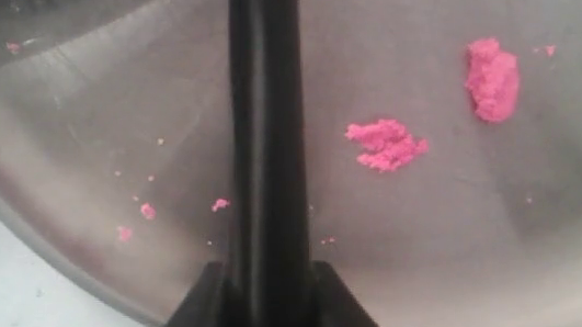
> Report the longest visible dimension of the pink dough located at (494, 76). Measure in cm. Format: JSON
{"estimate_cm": 2.1}
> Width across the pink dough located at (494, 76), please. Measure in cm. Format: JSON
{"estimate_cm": 1.3}
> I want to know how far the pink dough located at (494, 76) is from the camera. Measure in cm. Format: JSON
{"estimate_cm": 14.0}
